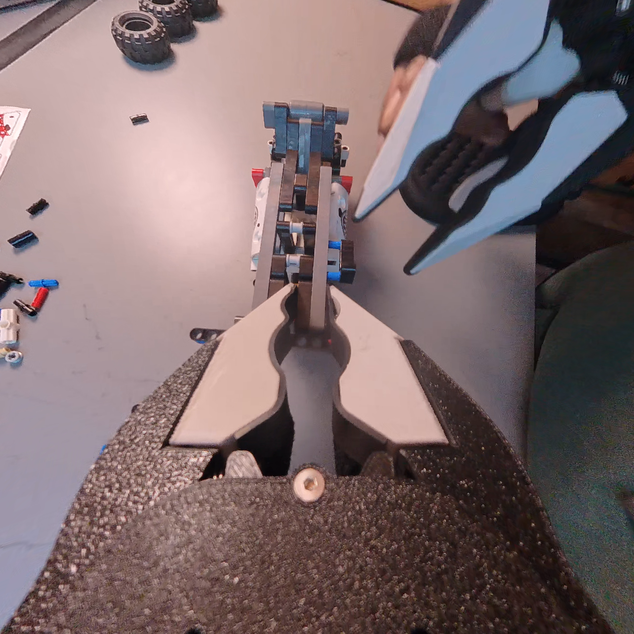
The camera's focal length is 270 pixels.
### Estimate the camera's range to the point at (397,156). In inches, please. Leave out the unit.
4.6

### What's the depth to the point at (226,442) in inches? Leave out the unit.
2.5

### Tell me the distance between the point at (178,35) and the point at (226,442). In inches, please. Leave out the unit.
18.7

### Depth of the point at (322,251) from the viewer in inches? Leave out the unit.
6.0

### How far into the scene is the point at (85,181), counting from the camera in inches? Leave out the unit.
9.4

### What's the camera's distance to the point at (205,225) in inches? Leave out the unit.
9.4

### Please report the distance between the lens and the point at (178,35). In inches, please. Leave out the unit.
12.7

### What is the distance between the camera and the point at (548,45) in inches? Leave out the unit.
4.4

